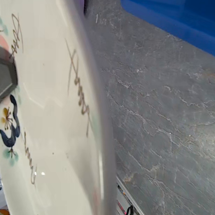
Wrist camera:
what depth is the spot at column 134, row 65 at Somewhere near 15.6 inches.
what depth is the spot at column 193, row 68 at Somewhere near 11.9 inches.
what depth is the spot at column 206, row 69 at Somewhere near 11.3 inches.
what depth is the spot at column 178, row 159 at Somewhere near 13.1 inches.
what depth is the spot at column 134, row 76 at Somewhere near 15.7 inches.
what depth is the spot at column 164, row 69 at Somewhere near 13.5 inches.
